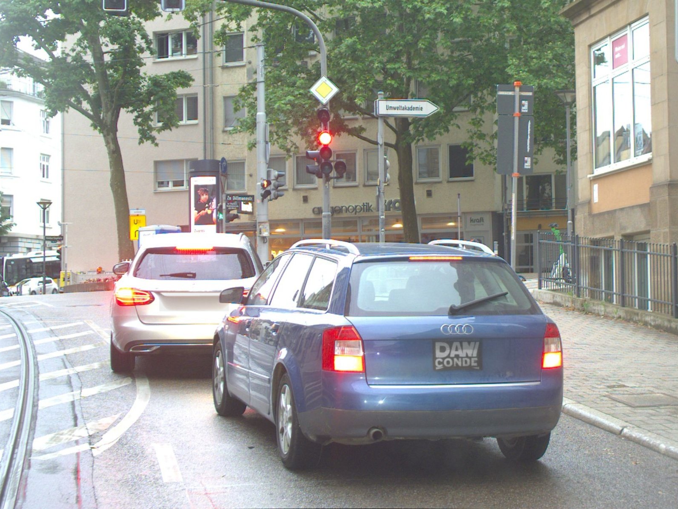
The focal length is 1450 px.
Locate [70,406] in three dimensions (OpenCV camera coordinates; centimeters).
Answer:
(-232, 130, 1256)

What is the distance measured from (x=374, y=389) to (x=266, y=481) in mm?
992

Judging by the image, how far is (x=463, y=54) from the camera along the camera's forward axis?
163 feet

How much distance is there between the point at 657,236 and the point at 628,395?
9607 mm

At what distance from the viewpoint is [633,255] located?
20.8 meters

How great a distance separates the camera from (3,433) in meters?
11.0

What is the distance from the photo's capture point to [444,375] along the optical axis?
851 cm

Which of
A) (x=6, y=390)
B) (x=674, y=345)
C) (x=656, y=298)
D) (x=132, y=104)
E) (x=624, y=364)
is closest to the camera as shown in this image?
(x=6, y=390)

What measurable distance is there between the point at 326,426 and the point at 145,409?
400 cm

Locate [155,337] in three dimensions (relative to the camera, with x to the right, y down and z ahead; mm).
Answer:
(-1829, 819, 14489)

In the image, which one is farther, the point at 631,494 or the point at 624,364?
the point at 624,364

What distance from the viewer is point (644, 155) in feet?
73.1

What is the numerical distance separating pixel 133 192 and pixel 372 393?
160ft

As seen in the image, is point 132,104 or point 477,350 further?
point 132,104

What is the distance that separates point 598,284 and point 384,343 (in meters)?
16.1

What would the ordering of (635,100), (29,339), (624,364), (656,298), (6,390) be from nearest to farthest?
(6,390)
(624,364)
(29,339)
(656,298)
(635,100)

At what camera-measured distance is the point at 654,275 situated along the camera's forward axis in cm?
2259

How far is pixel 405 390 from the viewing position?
8523mm

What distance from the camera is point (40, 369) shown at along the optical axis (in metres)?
16.0

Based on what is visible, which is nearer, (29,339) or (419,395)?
(419,395)

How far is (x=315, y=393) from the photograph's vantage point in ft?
29.3

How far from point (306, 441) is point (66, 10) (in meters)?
52.3

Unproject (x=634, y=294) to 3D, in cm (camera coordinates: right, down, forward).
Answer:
(460, 61, 2258)
